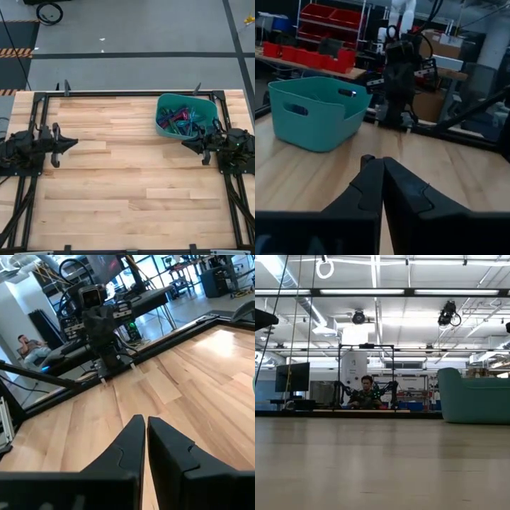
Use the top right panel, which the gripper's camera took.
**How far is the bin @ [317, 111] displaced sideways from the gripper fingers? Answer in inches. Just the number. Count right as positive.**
-4.2

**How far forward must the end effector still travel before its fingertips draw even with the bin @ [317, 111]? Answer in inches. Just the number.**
13.7

